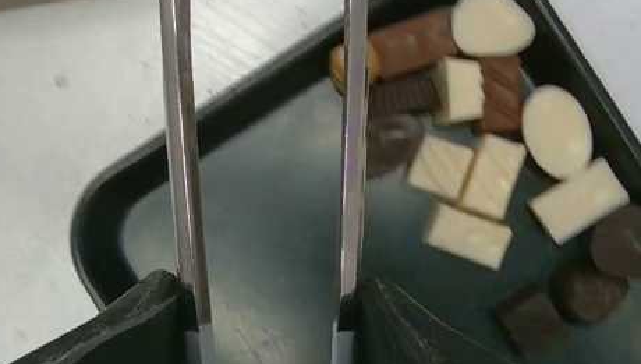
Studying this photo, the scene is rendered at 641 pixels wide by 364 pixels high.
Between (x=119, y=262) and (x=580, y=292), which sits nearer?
(x=580, y=292)

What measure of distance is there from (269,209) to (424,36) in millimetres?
106

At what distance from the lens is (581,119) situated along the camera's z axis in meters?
0.270

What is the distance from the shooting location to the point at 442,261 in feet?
0.945

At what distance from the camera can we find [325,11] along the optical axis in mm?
295

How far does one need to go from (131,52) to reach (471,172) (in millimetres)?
174

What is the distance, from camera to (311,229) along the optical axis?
0.955ft

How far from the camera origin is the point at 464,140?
28.6 centimetres

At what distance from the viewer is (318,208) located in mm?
291

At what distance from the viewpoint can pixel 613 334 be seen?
283 mm

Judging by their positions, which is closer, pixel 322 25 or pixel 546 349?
pixel 546 349

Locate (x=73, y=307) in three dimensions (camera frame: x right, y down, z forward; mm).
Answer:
(-126, 64, 296)

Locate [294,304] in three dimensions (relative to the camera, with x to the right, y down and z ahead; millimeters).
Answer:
(-13, 59, 290)

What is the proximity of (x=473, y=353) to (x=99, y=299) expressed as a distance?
0.220m

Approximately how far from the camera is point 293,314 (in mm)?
290

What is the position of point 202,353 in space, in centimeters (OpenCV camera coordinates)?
(-2.5, 3.7, 12.6)

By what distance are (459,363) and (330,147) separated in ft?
0.686

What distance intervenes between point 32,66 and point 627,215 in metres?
0.290

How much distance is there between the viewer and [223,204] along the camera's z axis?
0.962ft

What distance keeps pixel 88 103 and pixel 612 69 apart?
25.1 cm
